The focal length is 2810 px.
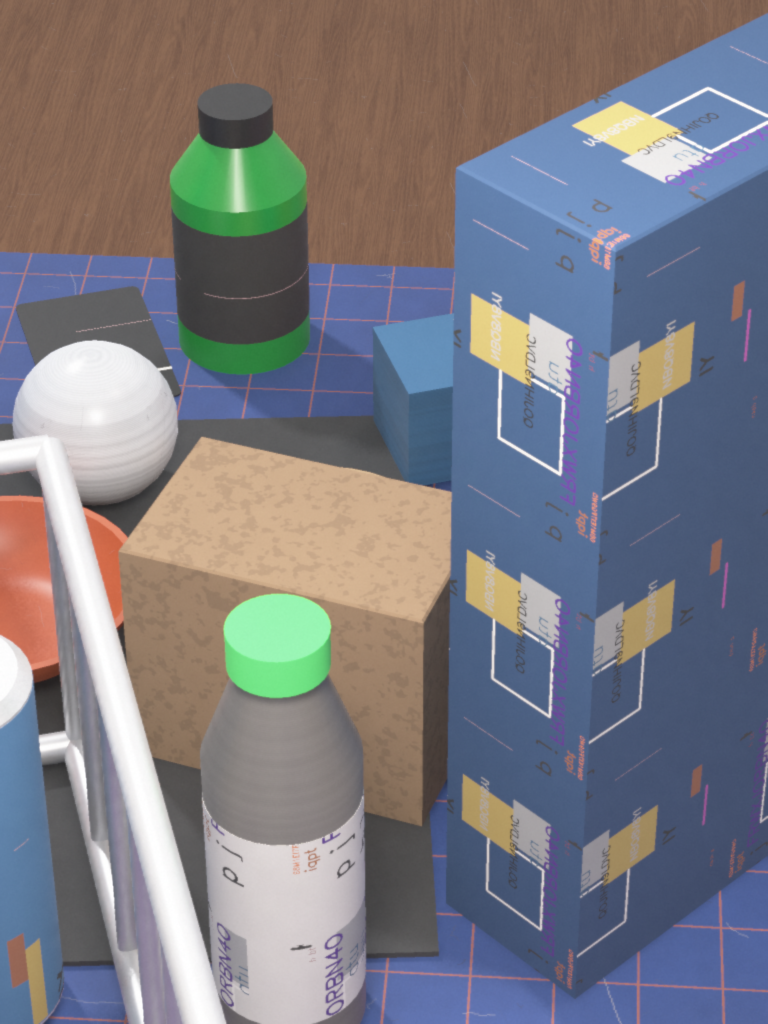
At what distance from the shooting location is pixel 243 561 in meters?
0.92

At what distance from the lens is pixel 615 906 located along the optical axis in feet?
2.89

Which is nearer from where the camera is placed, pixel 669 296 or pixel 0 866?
pixel 669 296

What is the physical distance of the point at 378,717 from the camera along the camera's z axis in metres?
0.93

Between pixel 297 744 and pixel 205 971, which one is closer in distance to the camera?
pixel 205 971

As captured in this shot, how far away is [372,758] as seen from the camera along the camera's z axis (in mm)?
939

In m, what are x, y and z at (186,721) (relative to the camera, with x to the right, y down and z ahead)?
(-0.067, 0.072, 0.961)

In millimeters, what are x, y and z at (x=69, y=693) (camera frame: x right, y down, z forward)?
(-107, 62, 954)

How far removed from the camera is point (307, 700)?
796 millimetres

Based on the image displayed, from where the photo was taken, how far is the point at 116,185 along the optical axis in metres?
2.93

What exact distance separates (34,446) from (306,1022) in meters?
0.20

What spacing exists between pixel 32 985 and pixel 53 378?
277mm

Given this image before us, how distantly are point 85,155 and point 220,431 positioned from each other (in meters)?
1.89

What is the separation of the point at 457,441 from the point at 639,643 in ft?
0.26

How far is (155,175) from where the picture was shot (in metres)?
2.94

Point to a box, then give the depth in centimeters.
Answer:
(316, 554), 92.2 centimeters

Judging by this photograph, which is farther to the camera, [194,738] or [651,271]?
[194,738]

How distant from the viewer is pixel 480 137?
3002 mm
